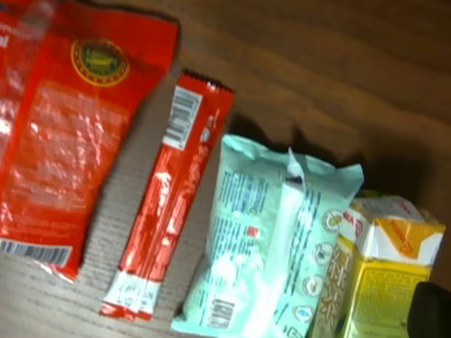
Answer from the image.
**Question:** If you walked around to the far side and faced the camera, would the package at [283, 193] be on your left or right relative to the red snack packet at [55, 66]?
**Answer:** left

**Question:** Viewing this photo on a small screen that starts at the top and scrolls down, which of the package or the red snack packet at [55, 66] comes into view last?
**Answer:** the package

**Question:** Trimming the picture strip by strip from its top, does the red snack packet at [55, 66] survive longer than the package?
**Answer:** no

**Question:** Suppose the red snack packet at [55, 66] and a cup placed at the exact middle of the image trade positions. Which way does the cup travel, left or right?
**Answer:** left

